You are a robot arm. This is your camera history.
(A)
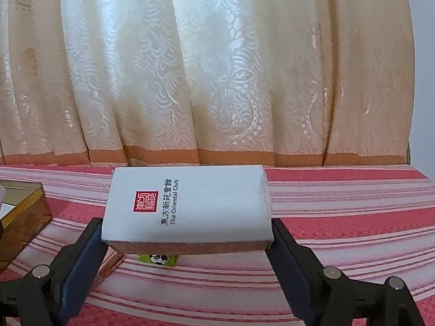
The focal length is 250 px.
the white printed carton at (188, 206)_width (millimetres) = 42
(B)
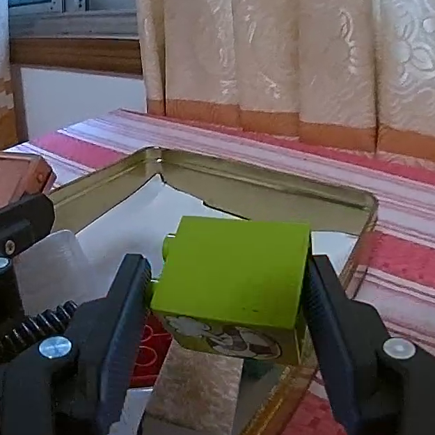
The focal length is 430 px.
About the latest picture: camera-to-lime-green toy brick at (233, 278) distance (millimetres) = 105
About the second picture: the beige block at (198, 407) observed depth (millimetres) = 108
